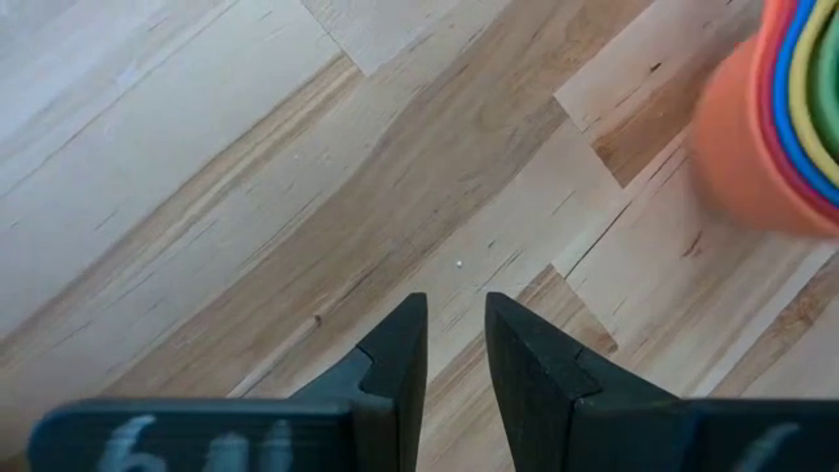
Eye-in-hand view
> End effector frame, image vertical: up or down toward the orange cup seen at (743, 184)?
up
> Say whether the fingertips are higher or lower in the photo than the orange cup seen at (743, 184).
lower
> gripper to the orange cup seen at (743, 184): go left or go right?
right
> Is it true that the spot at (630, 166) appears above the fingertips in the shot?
yes
